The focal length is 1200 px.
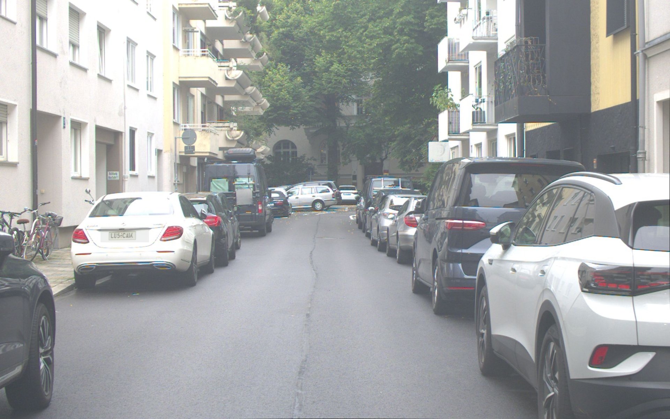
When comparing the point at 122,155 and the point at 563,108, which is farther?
the point at 122,155

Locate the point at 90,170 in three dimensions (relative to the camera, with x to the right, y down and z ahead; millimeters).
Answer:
(-6296, -885, 31034)

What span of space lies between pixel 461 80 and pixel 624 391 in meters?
43.8

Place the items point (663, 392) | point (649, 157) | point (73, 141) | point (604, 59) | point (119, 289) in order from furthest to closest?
point (73, 141) → point (604, 59) → point (649, 157) → point (119, 289) → point (663, 392)

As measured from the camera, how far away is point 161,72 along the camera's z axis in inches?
1630

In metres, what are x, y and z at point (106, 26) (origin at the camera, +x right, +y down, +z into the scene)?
(-6.05, -4.75, 31.97)

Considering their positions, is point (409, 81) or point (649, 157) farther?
point (409, 81)

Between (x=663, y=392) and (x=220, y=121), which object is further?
(x=220, y=121)

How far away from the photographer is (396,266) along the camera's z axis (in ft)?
80.2

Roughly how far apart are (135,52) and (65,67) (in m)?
8.83

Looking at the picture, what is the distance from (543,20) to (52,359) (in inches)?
811

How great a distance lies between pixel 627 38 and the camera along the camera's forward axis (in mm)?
22065

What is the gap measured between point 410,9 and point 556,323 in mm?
47206

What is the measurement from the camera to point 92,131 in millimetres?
31039

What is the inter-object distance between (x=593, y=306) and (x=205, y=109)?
4611 centimetres

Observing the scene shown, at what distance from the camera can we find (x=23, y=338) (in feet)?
23.9

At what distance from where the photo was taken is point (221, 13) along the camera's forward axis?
4786cm

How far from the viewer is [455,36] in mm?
53143

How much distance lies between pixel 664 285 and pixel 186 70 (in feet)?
134

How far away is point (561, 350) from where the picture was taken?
6658mm

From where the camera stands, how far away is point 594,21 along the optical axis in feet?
78.9

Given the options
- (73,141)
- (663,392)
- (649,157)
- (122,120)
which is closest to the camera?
(663,392)

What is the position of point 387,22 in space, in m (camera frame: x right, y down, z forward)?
(2.49, -8.28, 54.49)
